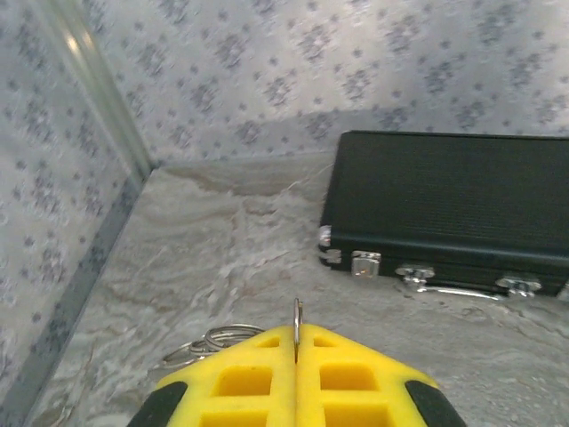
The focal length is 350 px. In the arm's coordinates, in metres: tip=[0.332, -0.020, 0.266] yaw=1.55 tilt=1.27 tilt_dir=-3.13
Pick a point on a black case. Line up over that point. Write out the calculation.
Black case: at (468, 206)
Where the gripper would land: below the image
Offset right in the image ≈ 0.165 m
Offset up in the image ≈ 0.225 m
Image right, in the arm's axes = (cos(yaw), sin(yaw)) = (cos(1.55), sin(1.55)) = (0.021, 1.000)
Image up, in the arm's axes = (-sin(yaw), cos(yaw)) = (-1.000, 0.021)
Move = offset right * image right + offset up * image up = 0.165 * (0.021, 1.000) + 0.225 * (-1.000, 0.021) = (-0.222, 0.170) m
Target = tip + move = (0.332, -0.020) + (-0.222, 0.170) = (0.110, 0.150) m
Length of the move = sqrt((-0.222)^2 + 0.170^2) = 0.280 m
Already lined up (within 0.02 m)? 0.280 >= 0.02, so no
